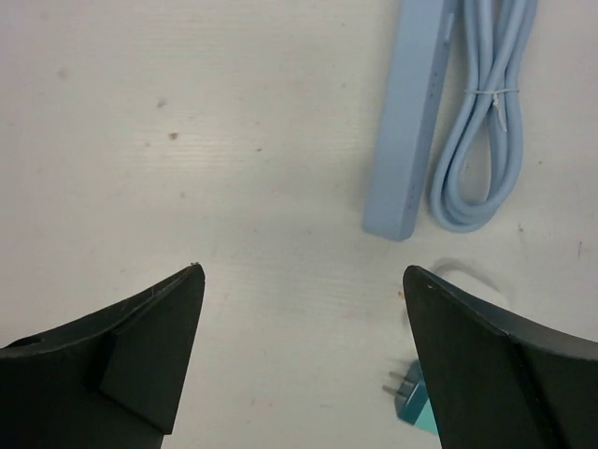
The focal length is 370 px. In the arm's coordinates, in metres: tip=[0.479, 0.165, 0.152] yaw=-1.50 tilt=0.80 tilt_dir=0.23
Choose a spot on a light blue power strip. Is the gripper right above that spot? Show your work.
Light blue power strip: at (426, 21)
Going straight down, the gripper lands at: (333, 237)
Offset right in the picture: about 0.060 m
Offset up in the picture: about 0.141 m
Picture right, in the arm's axes = (cos(yaw), sin(yaw)) = (cos(-1.50), sin(-1.50)) = (0.071, -0.997)
Picture up, in the arm's axes = (-sin(yaw), cos(yaw)) = (0.997, 0.071)
Move = offset right * picture right + offset up * picture up = 0.060 * (0.071, -0.997) + 0.141 * (0.997, 0.071) = (0.145, -0.050) m
New position = tip + move = (0.479, 0.165) + (0.145, -0.050) = (0.624, 0.115) m
Length of the move = sqrt(0.145^2 + (-0.050)^2) = 0.153 m
Lined up (within 0.02 m)? 0.153 >= 0.02, so no
